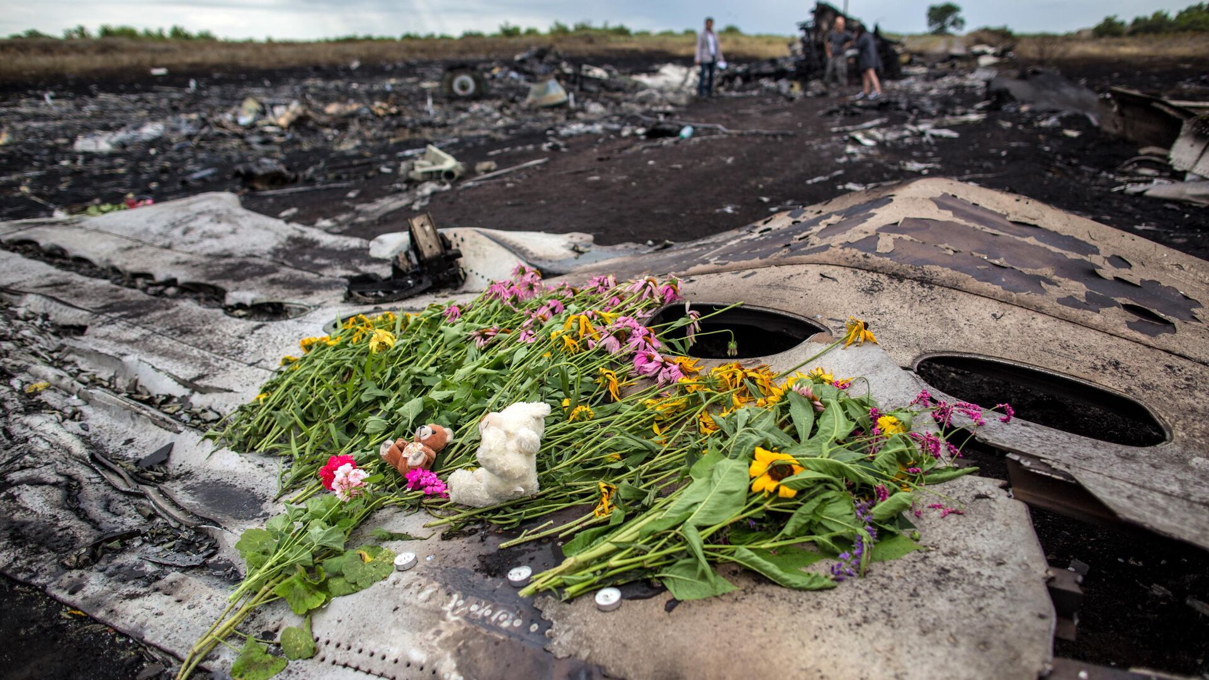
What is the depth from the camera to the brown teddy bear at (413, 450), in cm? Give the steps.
Edges: (384, 460), (453, 432)
Actual size parallel to the image plane ≈ 30.9 cm
Size in pixels = sqrt((453 - 384)^2 + (460 - 432)^2) = 74 px
Focal length ≈ 610 px
Distance = focal length * actual size / size in pixels = 610 * 30.9 / 74 = 254.7 cm
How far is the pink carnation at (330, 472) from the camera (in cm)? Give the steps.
Edges: (322, 483), (351, 455)
Actual size parallel to the image plane ≈ 16.7 cm
Size in pixels = sqrt((351 - 322)^2 + (483 - 455)^2) = 40 px
Distance = focal length * actual size / size in pixels = 610 * 16.7 / 40 = 254.7 cm
